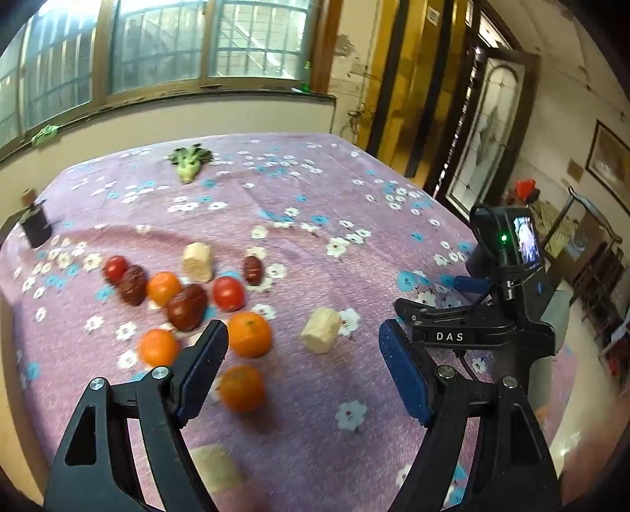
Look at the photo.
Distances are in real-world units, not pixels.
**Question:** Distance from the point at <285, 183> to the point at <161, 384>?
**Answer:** The distance from the point at <161, 384> to the point at <285, 183> is 15.2in.

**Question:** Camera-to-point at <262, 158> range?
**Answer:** The picture puts the point at <262, 158> at a depth of 20.7in.

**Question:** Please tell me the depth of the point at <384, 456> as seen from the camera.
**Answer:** In camera coordinates, the point at <384, 456> has a depth of 4.8in.

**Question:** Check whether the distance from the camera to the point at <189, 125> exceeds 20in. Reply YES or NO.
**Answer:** YES.

